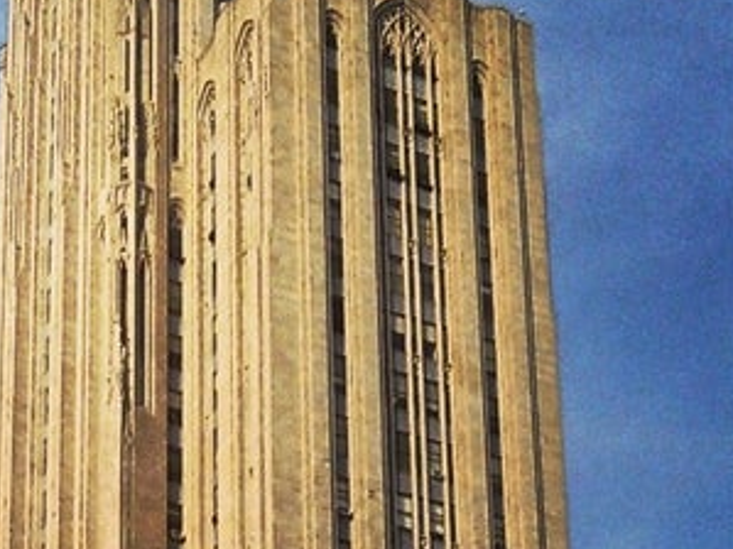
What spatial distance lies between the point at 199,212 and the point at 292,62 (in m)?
6.17

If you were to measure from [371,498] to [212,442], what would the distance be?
578 cm

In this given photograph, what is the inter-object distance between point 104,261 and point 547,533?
1745 cm

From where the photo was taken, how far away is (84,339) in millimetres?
78566

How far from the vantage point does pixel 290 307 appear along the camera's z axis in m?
67.8

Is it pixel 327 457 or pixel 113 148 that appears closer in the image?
pixel 327 457

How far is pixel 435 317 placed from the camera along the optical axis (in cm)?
7069

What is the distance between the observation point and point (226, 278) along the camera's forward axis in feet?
233

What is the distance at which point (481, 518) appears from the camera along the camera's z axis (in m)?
68.2

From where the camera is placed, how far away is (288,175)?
228 ft

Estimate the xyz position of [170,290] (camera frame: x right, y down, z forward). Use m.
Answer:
(-5.78, 0.47, 75.15)

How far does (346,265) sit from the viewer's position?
69.5m

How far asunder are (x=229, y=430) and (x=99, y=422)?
827cm

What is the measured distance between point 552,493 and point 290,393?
8361 mm

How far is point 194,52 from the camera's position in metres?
78.1

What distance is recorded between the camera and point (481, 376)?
231 feet

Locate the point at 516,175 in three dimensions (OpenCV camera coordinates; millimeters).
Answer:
(4283, -2851, 73832)

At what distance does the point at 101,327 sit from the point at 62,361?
267 cm

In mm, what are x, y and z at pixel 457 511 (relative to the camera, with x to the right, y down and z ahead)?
(2407, 6292, 68184)
